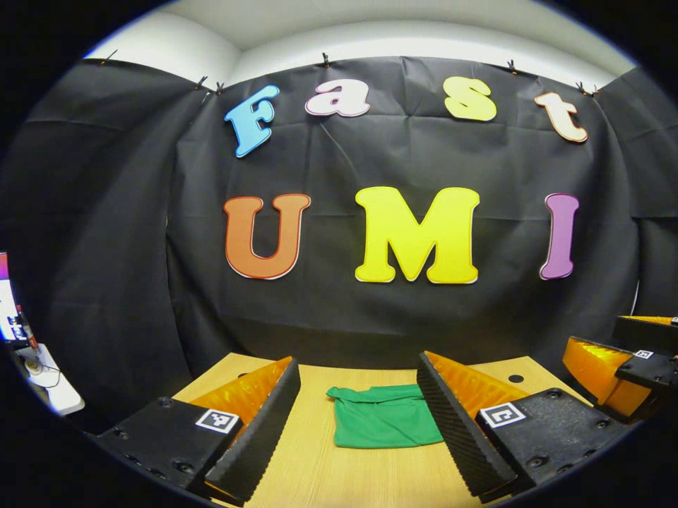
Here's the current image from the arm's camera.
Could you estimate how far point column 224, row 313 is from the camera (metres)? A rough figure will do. 0.63 metres
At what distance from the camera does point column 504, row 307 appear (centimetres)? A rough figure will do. 53 centimetres
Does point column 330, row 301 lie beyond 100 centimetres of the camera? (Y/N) N
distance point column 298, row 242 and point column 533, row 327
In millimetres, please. 824 millimetres
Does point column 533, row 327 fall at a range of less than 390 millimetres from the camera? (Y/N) N
